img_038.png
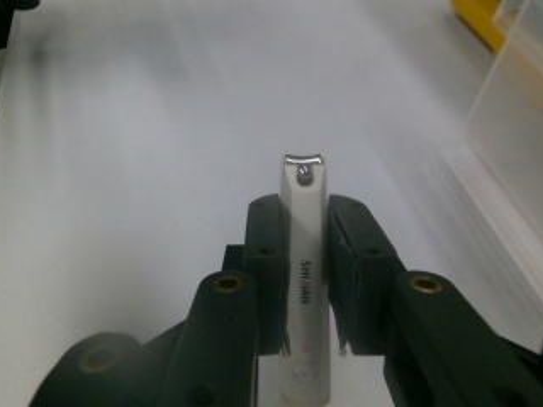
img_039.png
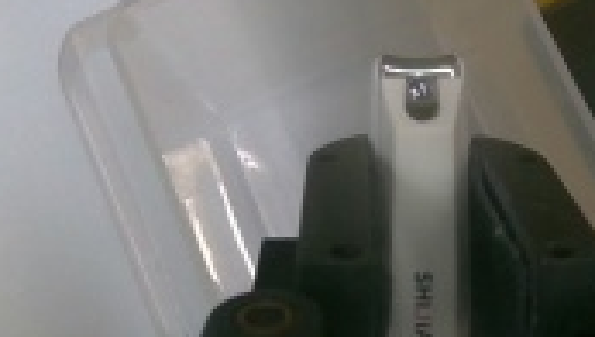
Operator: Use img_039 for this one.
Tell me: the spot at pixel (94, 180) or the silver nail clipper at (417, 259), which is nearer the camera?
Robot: silver nail clipper at (417, 259)
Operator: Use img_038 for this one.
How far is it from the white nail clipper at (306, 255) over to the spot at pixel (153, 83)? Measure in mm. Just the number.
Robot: 230
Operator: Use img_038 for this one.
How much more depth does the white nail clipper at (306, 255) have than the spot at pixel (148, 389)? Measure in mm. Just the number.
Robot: 35
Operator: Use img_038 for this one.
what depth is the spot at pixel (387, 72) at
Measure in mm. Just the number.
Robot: 266
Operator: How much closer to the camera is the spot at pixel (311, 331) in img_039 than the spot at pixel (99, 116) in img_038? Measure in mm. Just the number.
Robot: 189
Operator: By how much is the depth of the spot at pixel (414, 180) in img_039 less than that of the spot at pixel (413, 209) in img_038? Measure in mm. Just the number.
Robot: 121
